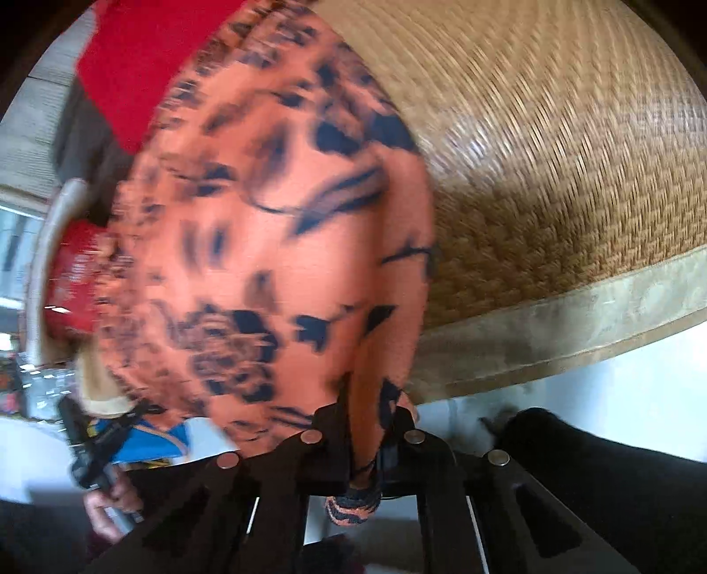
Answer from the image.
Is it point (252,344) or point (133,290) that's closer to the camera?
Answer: point (252,344)
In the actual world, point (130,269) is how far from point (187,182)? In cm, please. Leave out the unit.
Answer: 8.6
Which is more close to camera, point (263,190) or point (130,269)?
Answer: point (263,190)
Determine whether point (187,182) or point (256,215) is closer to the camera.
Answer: point (256,215)
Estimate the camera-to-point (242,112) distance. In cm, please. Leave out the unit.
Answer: 9.6
